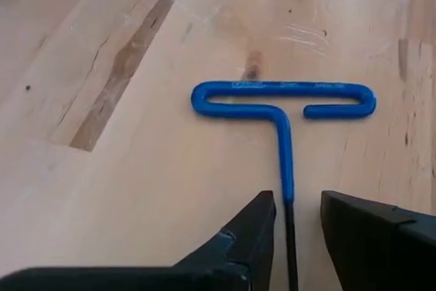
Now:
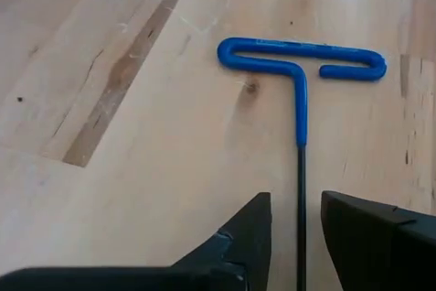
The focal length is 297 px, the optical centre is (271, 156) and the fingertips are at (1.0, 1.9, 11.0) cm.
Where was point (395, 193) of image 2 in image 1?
[395, 172]
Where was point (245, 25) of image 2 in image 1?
[245, 14]
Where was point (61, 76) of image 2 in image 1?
[67, 65]
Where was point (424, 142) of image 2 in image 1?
[424, 123]
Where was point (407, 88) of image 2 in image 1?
[405, 72]
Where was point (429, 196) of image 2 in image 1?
[429, 174]
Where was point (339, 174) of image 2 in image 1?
[339, 153]
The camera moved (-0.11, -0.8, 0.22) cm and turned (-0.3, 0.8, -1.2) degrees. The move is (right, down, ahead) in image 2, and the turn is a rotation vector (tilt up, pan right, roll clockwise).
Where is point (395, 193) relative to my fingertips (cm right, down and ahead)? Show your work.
Match in image 1: (395, 172)
Lens distortion: small
Without the rotation = (395, 172) rotated by (0.3, -0.8, 1.2) degrees = (390, 173)
Parallax in y = 173 - 193 = -20 px
Pixels from centre = 173 - 156 = 17 px
Depth = (focal length * move down - pixels from centre * move ahead) / parallax = (297 * (-0.8) - 17 * 0.22) / (-20) = (-237.6 - 3.74) / (-20) = -241.34 / (-20) = 12.1 cm
Right of the camera = (x - centre x) * depth / focal length = (395 - 271) * 12.1 / 297 = 5.1 cm
Down from the camera = (y - centre y) * depth / focal length = (193 - 156) * 12.1 / 297 = 1.5 cm
From the fingertips = (right, down, depth) - fingertips = (5.1, 1.5, 12.1) - (1.0, 1.9, 11.0) = (4.1, -0.4, 1.1) cm
Is that point where the fingertips would close? maybe
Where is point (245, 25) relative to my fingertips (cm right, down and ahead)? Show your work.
Match in image 1: (245, 14)
Lens distortion: small
Without the rotation = (245, 14) rotated by (0.3, -0.8, 1.2) degrees = (244, 11)
Parallax in y = 11 - 25 = -14 px
Pixels from centre = 11 - 156 = -145 px
Depth = (focal length * move down - pixels from centre * move ahead) / parallax = (297 * (-0.8) - (-145) * 0.22) / (-14) = (-237.6 - (-31.9)) / (-14) = -205.7 / (-14) = 14.7 cm
Right of the camera = (x - centre x) * depth / focal length = (245 - 271) * 14.7 / 297 = -1.3 cm
Down from the camera = (y - centre y) * depth / focal length = (25 - 156) * 14.7 / 297 = -6.5 cm
From the fingertips = (right, down, depth) - fingertips = (-1.3, -6.5, 14.7) - (1.0, 1.9, 11.0) = (-2.3, -8.4, 3.7) cm
Is that point where the fingertips would close? no
